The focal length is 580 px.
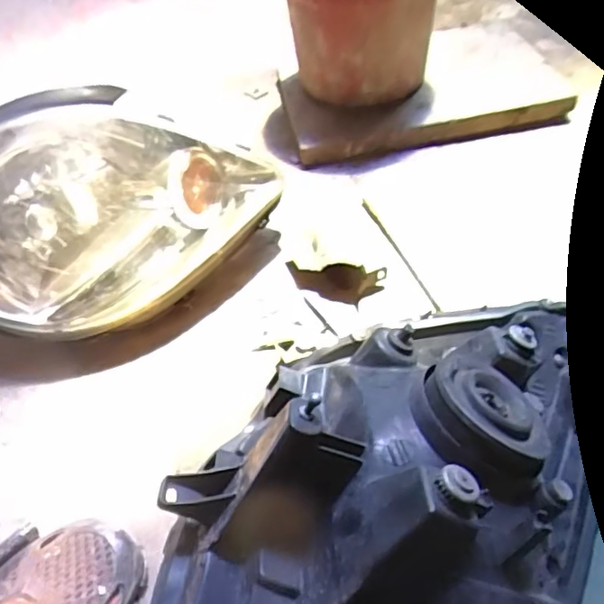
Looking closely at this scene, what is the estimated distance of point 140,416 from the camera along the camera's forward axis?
63.7 cm

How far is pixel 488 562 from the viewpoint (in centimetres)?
34.0

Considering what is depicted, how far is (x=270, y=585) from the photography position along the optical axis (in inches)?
14.34

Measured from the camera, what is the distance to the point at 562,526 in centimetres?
40.3

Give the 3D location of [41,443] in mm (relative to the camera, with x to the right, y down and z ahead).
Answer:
(-270, 147, 603)

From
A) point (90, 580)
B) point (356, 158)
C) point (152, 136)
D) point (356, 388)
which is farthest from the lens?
point (356, 158)

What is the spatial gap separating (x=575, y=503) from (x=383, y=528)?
0.173 metres

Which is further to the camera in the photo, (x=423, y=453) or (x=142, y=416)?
(x=142, y=416)

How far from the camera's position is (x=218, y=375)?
655 millimetres

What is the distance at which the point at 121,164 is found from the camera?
0.642 m

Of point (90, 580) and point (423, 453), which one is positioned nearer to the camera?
point (423, 453)

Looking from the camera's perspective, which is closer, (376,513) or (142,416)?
(376,513)

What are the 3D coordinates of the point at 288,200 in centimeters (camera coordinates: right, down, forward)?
(-2.0, -15.5, 89.0)

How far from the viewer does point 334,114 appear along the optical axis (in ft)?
3.130

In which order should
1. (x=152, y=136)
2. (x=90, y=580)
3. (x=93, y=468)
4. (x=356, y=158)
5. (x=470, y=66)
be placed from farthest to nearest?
(x=470, y=66), (x=356, y=158), (x=152, y=136), (x=93, y=468), (x=90, y=580)

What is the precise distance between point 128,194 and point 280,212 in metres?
0.266

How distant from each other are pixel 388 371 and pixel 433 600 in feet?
0.486

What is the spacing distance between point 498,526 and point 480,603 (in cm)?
4.4

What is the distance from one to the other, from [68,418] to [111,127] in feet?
1.041

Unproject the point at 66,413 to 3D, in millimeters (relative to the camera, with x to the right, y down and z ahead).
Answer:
(-254, 120, 627)

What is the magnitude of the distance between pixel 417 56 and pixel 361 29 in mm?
113

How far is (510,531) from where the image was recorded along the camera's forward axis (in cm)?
34.4

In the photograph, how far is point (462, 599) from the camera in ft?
1.058
